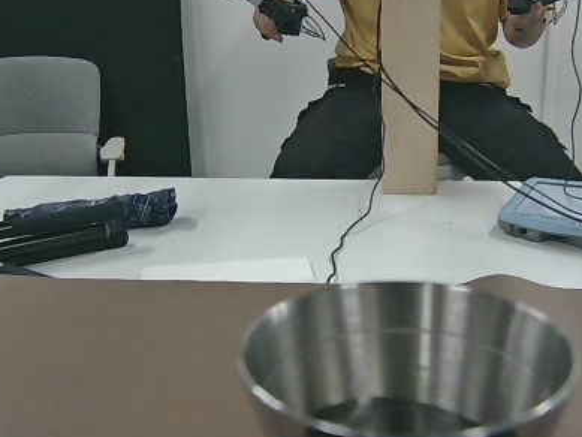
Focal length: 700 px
farther of pixel column 105, row 21 and pixel column 323, row 111	Pixel column 105, row 21.
pixel column 169, row 148 z distance from camera	2.40 meters.
camera-to-pixel column 536, row 240 distance	0.95 meters.
depth to pixel column 47, row 84	2.25 meters.
depth of pixel column 497, row 208	1.09 meters.
pixel column 93, row 265 observed depth	0.92 meters.
